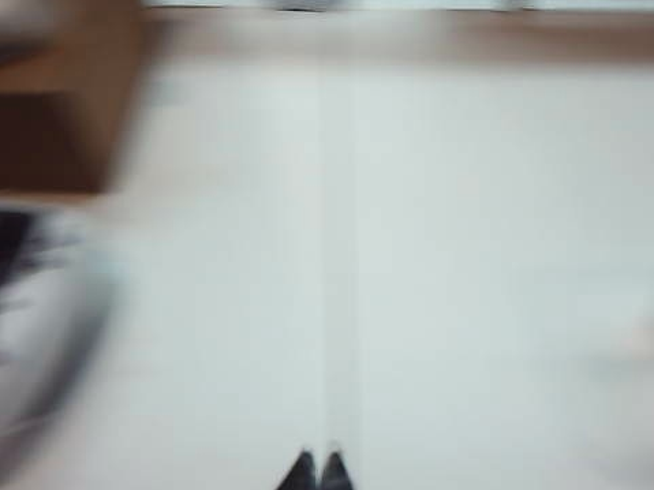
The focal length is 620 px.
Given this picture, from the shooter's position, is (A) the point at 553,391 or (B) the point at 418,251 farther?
(B) the point at 418,251

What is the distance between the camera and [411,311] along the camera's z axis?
40.5cm

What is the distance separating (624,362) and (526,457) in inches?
3.68

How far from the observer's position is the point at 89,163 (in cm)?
47.2

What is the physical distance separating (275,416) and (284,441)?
0.02 m

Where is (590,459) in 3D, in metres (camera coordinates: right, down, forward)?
(0.144, 0.118, 0.333)

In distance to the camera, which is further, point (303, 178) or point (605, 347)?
point (303, 178)

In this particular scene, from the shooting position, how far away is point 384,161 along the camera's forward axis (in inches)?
19.99

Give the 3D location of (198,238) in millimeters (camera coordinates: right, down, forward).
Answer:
(-92, -5, 458)

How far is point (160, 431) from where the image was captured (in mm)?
358

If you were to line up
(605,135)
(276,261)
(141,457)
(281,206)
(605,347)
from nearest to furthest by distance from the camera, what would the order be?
(141,457), (605,347), (276,261), (281,206), (605,135)

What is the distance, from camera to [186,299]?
0.42 m

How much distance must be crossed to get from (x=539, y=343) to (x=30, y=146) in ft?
1.23

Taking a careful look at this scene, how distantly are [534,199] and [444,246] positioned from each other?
8.9 cm

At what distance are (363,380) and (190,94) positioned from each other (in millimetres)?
335

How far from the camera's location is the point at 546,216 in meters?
0.46

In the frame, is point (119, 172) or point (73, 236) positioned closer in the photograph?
point (73, 236)

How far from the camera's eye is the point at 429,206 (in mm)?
471

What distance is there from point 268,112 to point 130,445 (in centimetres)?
31.1

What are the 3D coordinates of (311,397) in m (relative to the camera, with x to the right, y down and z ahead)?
(-0.008, 0.089, 0.367)

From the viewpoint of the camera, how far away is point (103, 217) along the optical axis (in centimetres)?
47.6

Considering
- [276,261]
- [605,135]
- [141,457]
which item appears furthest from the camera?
[605,135]

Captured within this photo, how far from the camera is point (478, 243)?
1.455ft
